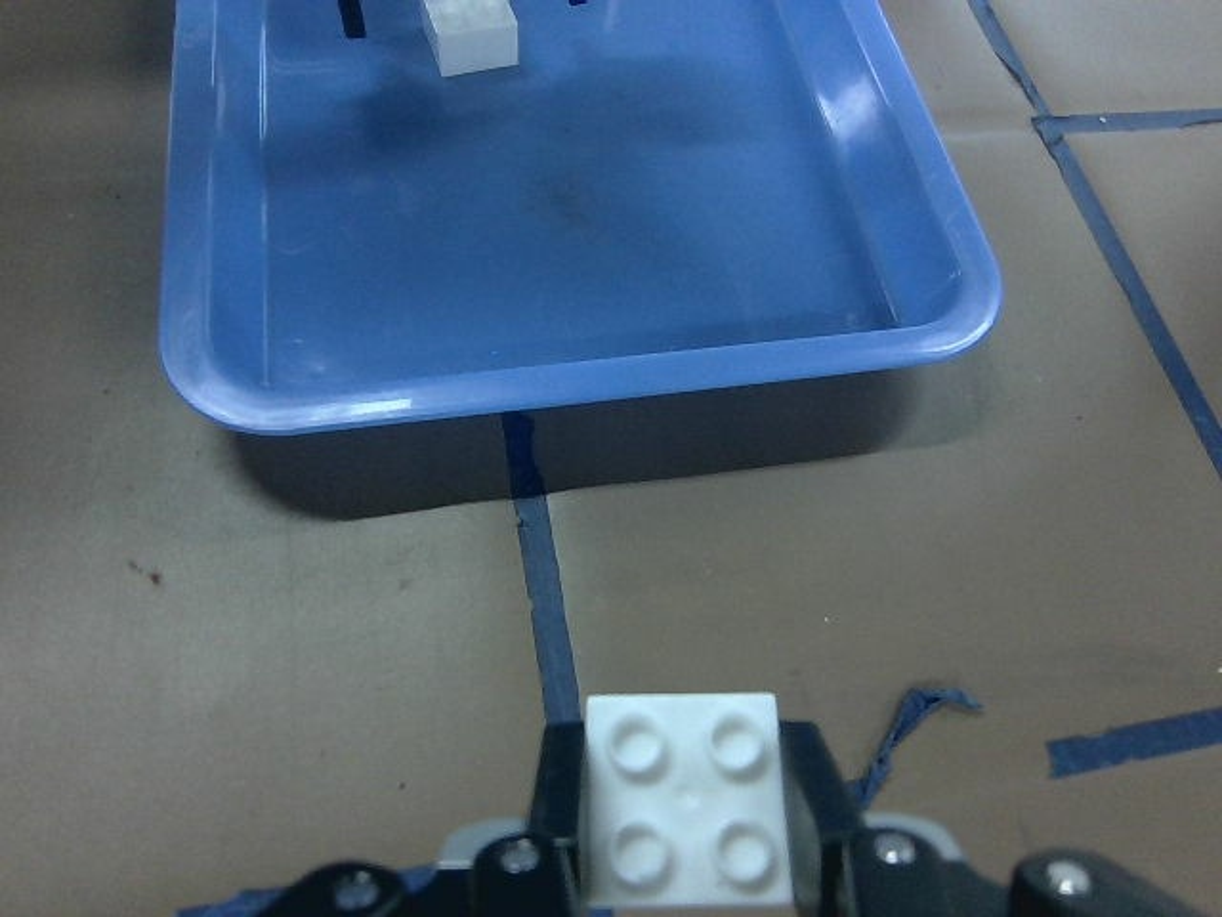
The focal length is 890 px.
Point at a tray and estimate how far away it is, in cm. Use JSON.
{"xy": [707, 195], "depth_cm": 33.8}
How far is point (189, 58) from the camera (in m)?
0.305
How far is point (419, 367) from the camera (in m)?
0.295
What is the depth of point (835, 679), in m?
0.259
